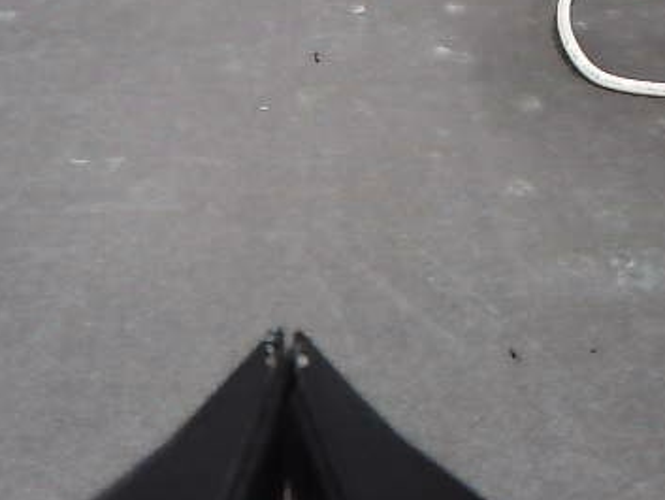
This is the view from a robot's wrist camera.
From where the picture was taken, the surface at (387,489) is about 8.7 cm away.
The distance from the camera to the surface at (264,25) is 55.3 cm.
The surface at (341,236) is more remote from the camera than the surface at (89,429) by 8.6 cm.
As the crow flies, the surface at (387,489) to the surface at (443,387) is 21.5 cm.
The surface at (277,34) is at a depth of 54.1 cm.
Judging by eye, the surface at (439,100) is 46.9 cm from the camera.
In this image, the depth of the surface at (443,387) is roughly 29.8 cm.
